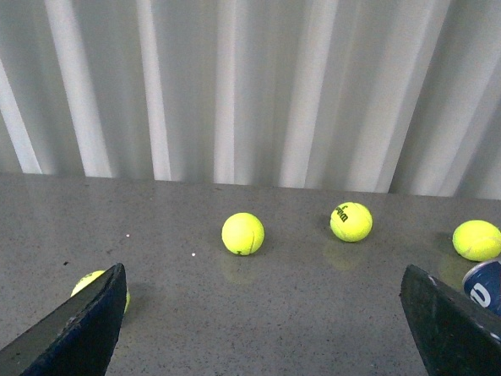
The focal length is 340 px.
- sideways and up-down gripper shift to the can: 29.3 centimeters to the right, 20.9 centimeters down
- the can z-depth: 40.1 centimeters
